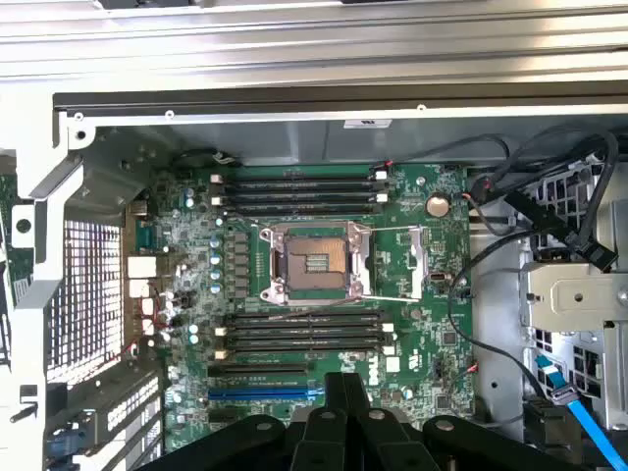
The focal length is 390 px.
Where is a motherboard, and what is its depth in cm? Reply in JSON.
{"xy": [297, 274], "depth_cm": 35.6}
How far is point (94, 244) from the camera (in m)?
0.284
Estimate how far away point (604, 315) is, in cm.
26.9
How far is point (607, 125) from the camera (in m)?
0.248
